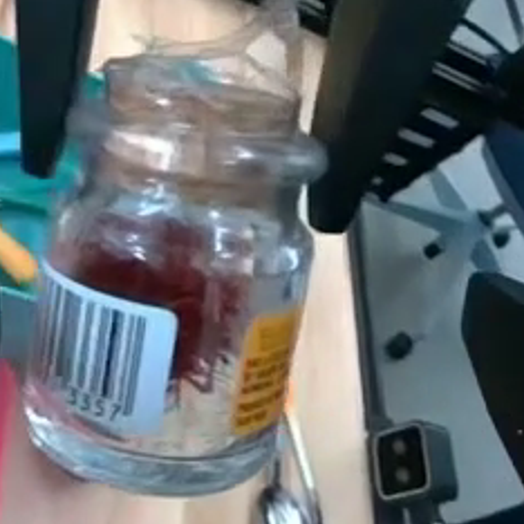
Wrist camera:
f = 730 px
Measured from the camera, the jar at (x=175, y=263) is 9 cm away.
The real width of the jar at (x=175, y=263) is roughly 4 cm.
